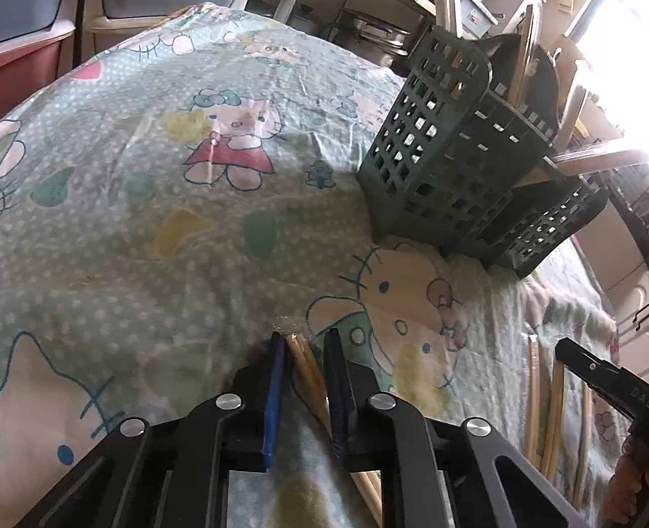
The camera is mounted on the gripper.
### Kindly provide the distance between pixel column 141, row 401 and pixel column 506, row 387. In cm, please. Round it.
19 cm

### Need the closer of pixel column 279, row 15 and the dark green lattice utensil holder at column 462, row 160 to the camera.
The nearer one is the dark green lattice utensil holder at column 462, row 160.

